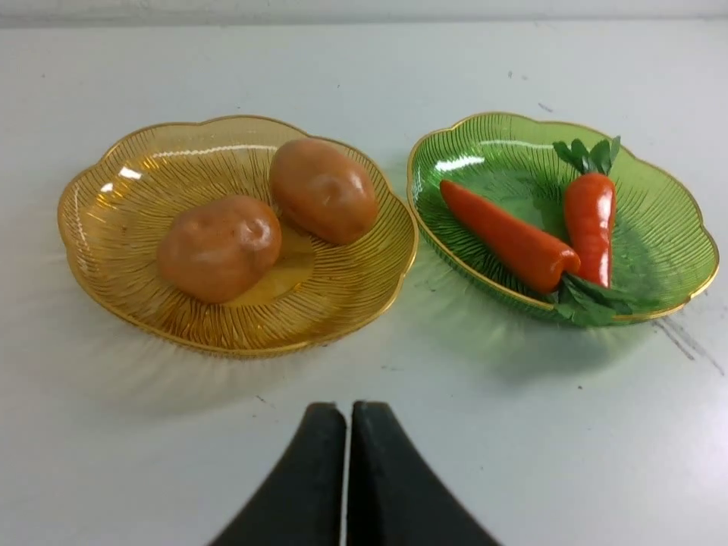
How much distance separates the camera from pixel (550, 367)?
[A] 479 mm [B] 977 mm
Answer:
A
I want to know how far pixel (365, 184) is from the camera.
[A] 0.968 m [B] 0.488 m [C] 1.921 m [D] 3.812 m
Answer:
B
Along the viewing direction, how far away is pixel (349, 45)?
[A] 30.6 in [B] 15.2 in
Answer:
A
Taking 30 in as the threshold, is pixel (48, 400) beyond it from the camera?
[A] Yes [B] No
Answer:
B
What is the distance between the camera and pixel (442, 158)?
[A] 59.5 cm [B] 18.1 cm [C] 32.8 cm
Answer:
A
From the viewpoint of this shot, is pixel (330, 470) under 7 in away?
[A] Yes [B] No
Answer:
A
